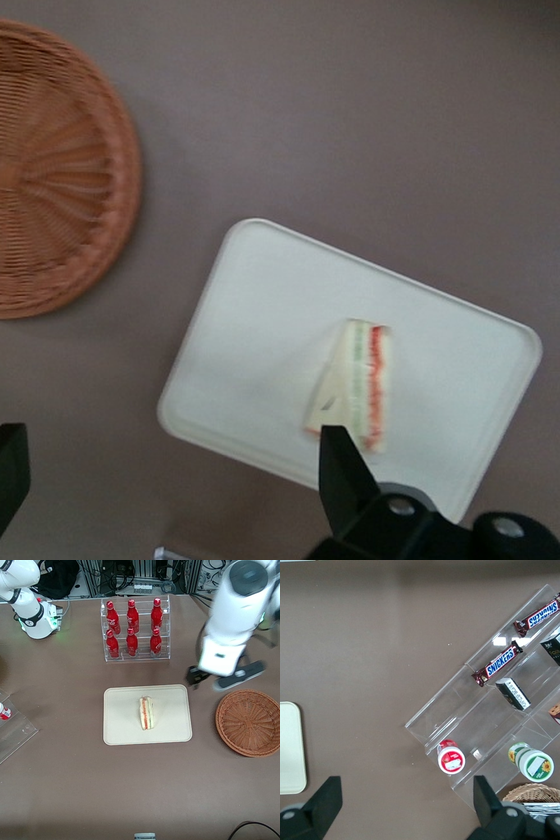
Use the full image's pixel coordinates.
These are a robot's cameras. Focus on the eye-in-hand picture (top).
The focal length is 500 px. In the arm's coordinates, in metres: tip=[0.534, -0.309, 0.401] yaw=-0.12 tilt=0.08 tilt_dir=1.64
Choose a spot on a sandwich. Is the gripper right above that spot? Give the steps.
Sandwich: pixel (355, 386)
Spot straight below the gripper: (207, 288)
Error right in the picture ≈ 0.167 m
Error up in the picture ≈ -0.113 m
Picture right, in the arm's axes = (cos(yaw), sin(yaw)) = (cos(-0.12), sin(-0.12)) = (0.993, -0.120)
Picture up, in the arm's axes = (-sin(yaw), cos(yaw)) = (0.120, 0.993)
Move = error right × picture right + error up × picture up = 0.167 × (0.993, -0.120) + (-0.113) × (0.120, 0.993) = (0.152, -0.132) m
Target = tip + move = (0.534, -0.309) + (0.152, -0.132) = (0.686, -0.441) m
Length of the move = √(0.152² + (-0.132)²) = 0.201 m
Lined up (within 0.02 m)? 0.201 ≥ 0.02, so no
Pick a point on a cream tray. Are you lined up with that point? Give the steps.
Cream tray: pixel (249, 343)
Spot straight below the gripper: (207, 288)
Error right in the picture ≈ 0.046 m
Error up in the picture ≈ -0.061 m
Picture right, in the arm's axes = (cos(yaw), sin(yaw)) = (cos(-0.12), sin(-0.12)) = (0.993, -0.120)
Picture up, in the arm's axes = (-sin(yaw), cos(yaw)) = (0.120, 0.993)
Move = error right × picture right + error up × picture up = 0.046 × (0.993, -0.120) + (-0.061) × (0.120, 0.993) = (0.038, -0.066) m
Target = tip + move = (0.534, -0.309) + (0.038, -0.066) = (0.572, -0.375) m
Length of the move = √(0.038² + (-0.066)²) = 0.076 m
Lined up (within 0.02 m)? 0.076 ≥ 0.02, so no
